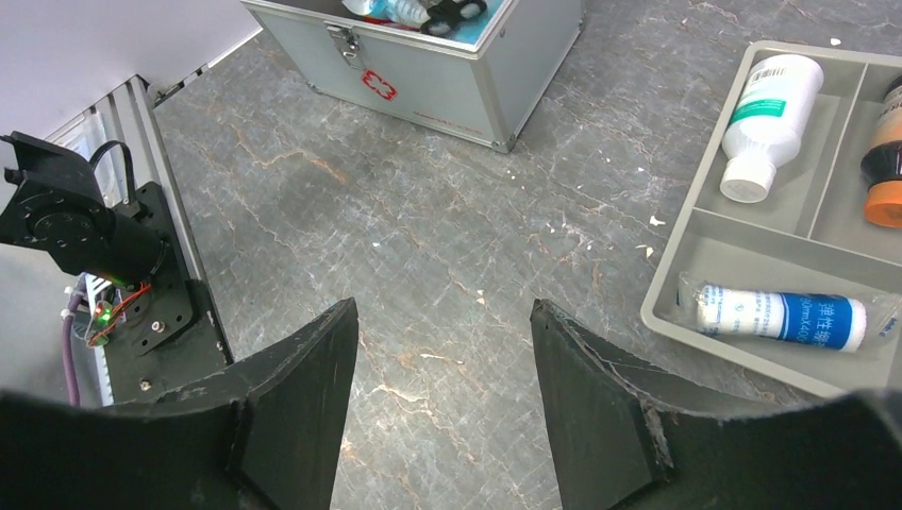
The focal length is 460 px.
Along its longest axis, the white bottle at (x=771, y=122) measures 4.2 inches.
When the wrapper at (x=783, y=317) and the kit at (x=424, y=75) are compared by distance to the camera, the closer is the wrapper.
The scene depth at the orange cap at (x=885, y=205) is 10.8 inches.
